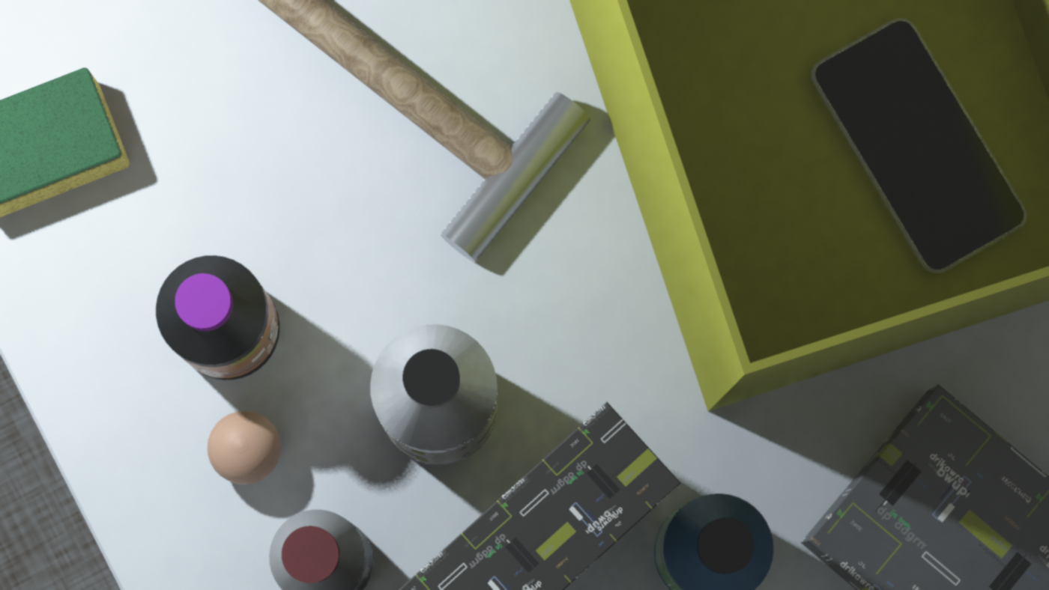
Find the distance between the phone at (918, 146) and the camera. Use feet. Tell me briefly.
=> Approximately 4.9 feet.
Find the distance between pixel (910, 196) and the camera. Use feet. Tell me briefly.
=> Approximately 4.9 feet.
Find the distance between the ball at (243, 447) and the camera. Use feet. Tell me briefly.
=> Approximately 4.7 feet.
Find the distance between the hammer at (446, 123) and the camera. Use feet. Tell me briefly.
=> Approximately 4.8 feet.
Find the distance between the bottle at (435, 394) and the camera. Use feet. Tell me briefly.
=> Approximately 4.2 feet.
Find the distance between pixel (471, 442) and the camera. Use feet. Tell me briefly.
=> Approximately 4.5 feet.
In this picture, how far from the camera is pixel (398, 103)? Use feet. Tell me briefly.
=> It's about 4.8 feet away.
